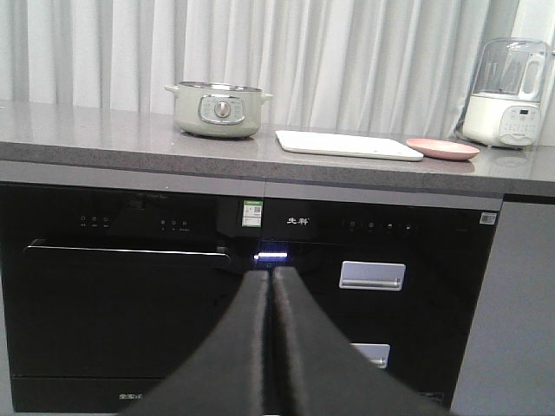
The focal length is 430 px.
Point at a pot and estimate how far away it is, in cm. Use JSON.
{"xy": [217, 110], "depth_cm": 110.2}
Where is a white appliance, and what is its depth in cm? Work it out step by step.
Location: (504, 114)
Edges: (498, 145), (512, 38)
Apparent size = sqrt((512 - 498)^2 + (145 - 38)^2) = 108 px
True size: about 37.3 cm
Depth = focal length * true size / apparent size = 430 * 37.3 / 108 = 148.5 cm
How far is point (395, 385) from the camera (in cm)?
6.6
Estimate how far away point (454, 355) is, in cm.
118.5
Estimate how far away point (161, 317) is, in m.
1.064
